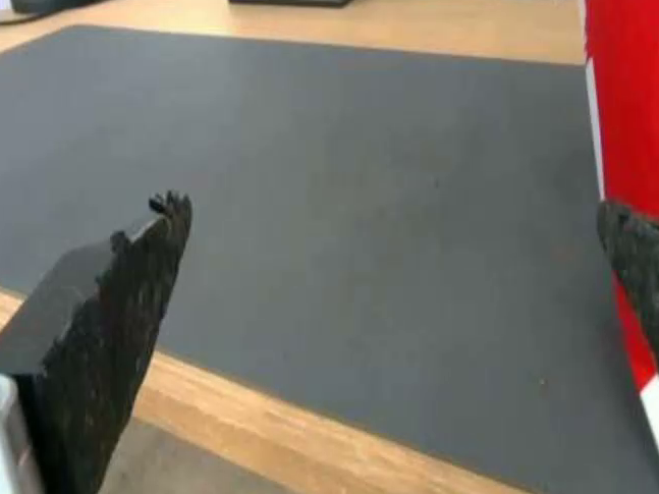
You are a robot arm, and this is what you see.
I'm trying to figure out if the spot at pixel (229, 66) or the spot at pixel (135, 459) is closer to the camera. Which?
The spot at pixel (229, 66)
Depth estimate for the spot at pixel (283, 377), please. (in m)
Around 0.247 metres
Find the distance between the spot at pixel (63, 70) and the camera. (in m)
Around 0.606 metres
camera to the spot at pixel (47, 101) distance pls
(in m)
Around 0.537 metres
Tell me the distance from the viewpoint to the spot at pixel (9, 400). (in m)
Around 0.070 metres
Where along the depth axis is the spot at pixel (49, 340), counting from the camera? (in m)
Around 0.077 metres
